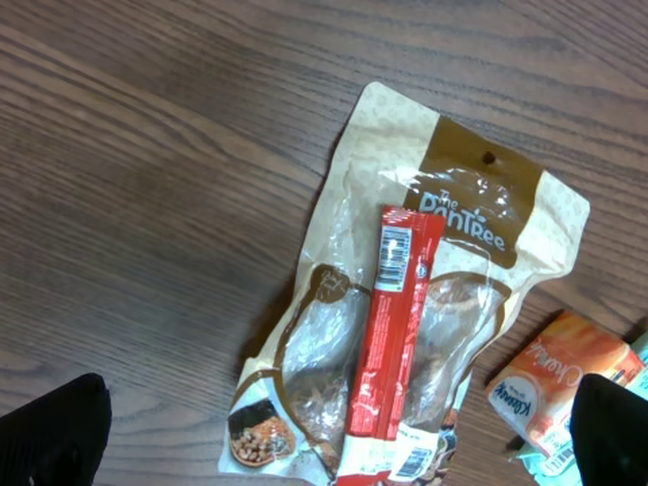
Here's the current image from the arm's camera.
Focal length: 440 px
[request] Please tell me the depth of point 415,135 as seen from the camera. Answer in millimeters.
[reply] Around 234 millimeters.
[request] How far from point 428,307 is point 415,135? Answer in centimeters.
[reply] About 9.3 centimeters.
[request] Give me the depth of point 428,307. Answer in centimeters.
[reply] It's 23.8 centimeters away.
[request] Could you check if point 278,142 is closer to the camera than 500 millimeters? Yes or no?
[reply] yes
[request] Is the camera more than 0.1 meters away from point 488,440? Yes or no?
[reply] yes
